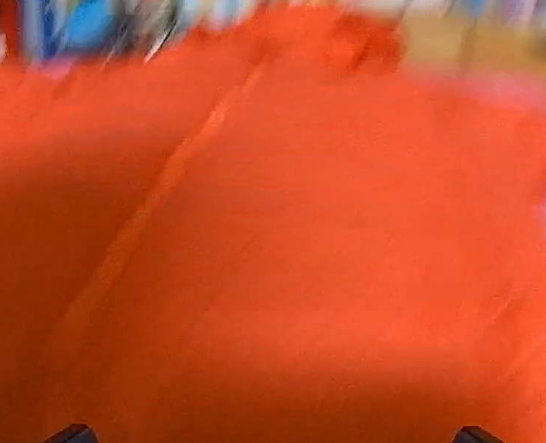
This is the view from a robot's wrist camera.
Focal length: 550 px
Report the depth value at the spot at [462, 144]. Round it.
Roughly 14 inches from the viewpoint.
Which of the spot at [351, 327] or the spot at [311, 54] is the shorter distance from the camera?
That would be the spot at [351, 327].
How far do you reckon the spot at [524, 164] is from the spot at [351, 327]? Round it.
About 9 inches.
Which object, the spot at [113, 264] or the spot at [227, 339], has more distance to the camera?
That's the spot at [113, 264].
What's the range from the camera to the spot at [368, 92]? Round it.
That's 18 inches.
